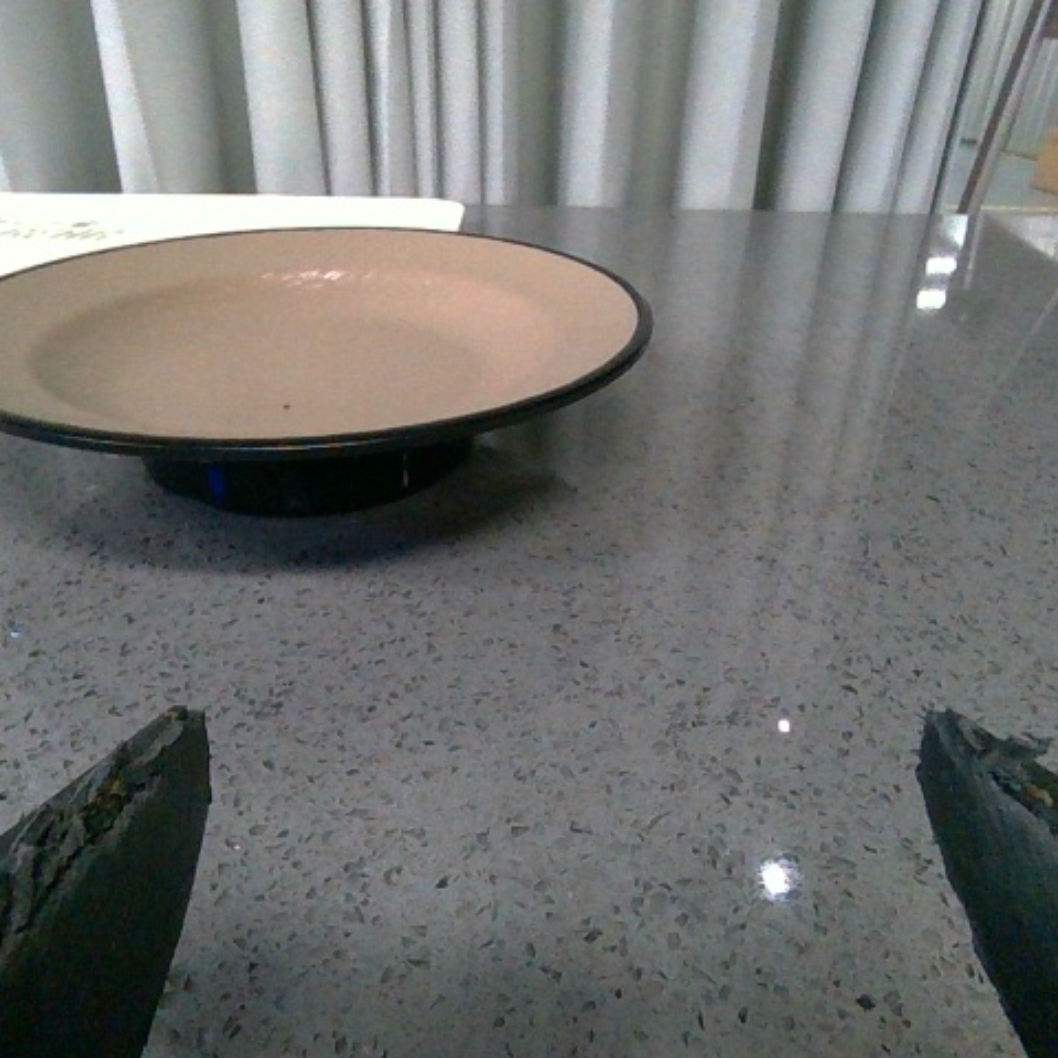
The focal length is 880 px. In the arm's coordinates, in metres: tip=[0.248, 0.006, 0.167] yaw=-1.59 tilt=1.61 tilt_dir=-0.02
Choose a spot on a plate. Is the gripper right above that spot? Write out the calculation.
Plate: pixel (236, 351)
Spot straight below the gripper: (540, 1033)
Error right in the image ≈ -0.097 m
Error up in the image ≈ 0.243 m
Image right, in the arm's axes = (cos(yaw), sin(yaw)) = (cos(-1.59), sin(-1.59)) = (-0.019, -1.000)
Image up, in the arm's axes = (-sin(yaw), cos(yaw)) = (1.000, -0.019)
Move = error right * image right + error up * image up = -0.097 * (-0.019, -1.000) + 0.243 * (1.000, -0.019) = (0.245, 0.092) m
Goal = tip + move = (0.248, 0.006) + (0.245, 0.092) = (0.493, 0.098) m
Length of the move = sqrt(0.245^2 + 0.092^2) = 0.262 m
Lined up (within 0.02 m)? 0.262 >= 0.02, so no
